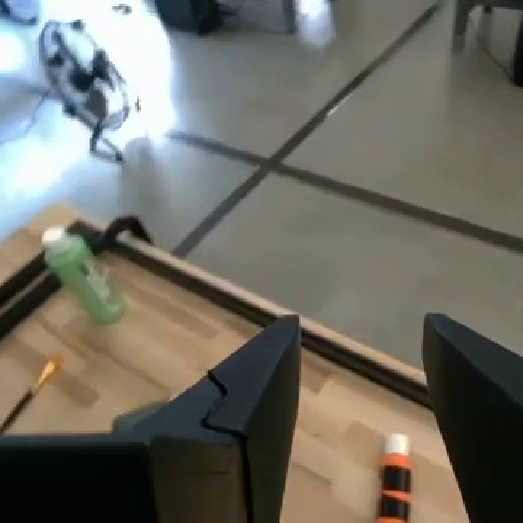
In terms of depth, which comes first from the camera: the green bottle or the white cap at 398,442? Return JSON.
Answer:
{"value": "white cap"}
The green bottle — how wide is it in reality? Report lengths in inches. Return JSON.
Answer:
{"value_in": 2.1}
